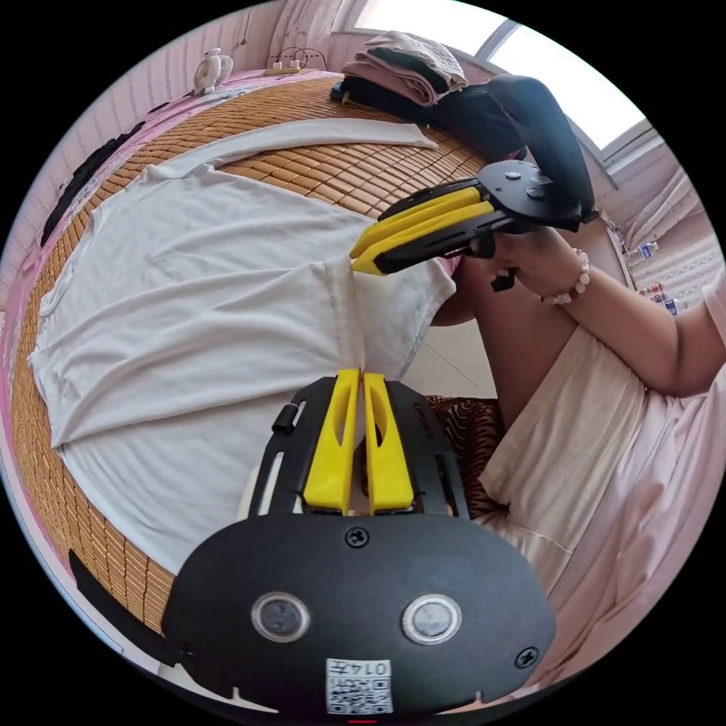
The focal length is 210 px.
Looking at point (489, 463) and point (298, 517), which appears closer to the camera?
point (298, 517)

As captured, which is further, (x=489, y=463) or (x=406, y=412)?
(x=489, y=463)

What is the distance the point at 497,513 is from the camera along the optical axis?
0.635ft

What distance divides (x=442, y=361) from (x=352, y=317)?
704mm

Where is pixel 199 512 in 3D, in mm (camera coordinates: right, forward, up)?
(-150, 132, -129)

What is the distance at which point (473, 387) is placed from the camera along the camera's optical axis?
83.2 centimetres

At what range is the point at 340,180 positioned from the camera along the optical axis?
0.717 feet

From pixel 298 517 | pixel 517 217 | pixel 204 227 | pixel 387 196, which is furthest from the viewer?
pixel 387 196

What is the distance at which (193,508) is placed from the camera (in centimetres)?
13.1

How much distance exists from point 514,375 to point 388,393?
0.20 m

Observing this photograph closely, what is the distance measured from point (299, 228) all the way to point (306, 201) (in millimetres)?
44

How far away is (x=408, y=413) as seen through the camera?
0.301ft

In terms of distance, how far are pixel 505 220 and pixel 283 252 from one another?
18.7 cm

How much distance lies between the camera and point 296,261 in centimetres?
18.2

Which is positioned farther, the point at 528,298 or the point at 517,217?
the point at 528,298

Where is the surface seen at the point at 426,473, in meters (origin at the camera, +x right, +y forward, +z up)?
(0.021, 0.067, -0.036)

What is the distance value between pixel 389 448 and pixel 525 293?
0.25 metres

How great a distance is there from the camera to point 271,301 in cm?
17.1

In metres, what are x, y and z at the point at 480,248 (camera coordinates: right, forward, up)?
(0.070, 0.106, 0.073)

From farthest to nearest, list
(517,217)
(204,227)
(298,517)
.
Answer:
(204,227), (517,217), (298,517)

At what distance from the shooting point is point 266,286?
0.562ft

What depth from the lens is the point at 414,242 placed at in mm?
108

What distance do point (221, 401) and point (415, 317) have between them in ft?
0.67
